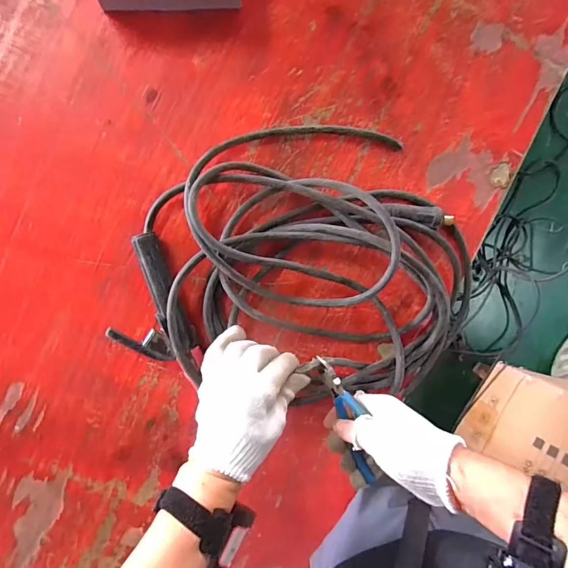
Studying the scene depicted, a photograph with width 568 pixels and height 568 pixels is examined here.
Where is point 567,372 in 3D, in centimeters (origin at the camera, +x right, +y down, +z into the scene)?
(100.8, 31.4, 138.2)

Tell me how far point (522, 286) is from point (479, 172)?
1021 millimetres

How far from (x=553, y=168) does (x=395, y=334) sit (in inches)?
46.51

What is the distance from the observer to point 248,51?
18.99 inches

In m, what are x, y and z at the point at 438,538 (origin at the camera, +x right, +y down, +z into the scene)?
(0.177, 0.292, 0.446)

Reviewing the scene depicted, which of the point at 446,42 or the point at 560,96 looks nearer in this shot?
the point at 446,42

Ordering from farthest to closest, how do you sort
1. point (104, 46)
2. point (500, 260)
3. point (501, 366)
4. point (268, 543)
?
1. point (500, 260)
2. point (501, 366)
3. point (268, 543)
4. point (104, 46)

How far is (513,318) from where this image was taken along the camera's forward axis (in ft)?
4.545

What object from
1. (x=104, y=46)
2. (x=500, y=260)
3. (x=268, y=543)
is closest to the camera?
(x=104, y=46)

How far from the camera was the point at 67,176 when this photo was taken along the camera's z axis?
1.568 ft

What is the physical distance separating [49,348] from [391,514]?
48.9 cm

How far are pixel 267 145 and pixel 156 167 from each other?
143 mm

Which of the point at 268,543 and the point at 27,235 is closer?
the point at 27,235

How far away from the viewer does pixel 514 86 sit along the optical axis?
519mm

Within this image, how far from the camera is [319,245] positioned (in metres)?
0.509

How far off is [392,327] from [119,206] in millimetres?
381

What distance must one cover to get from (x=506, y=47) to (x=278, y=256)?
408 millimetres

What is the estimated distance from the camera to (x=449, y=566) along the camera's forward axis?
412 millimetres

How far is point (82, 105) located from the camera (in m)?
0.478

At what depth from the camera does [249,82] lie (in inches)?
19.18

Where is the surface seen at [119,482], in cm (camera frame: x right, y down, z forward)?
(-21.9, 26.3, 51.5)

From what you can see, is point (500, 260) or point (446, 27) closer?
point (446, 27)

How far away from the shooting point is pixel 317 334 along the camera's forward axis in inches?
20.36
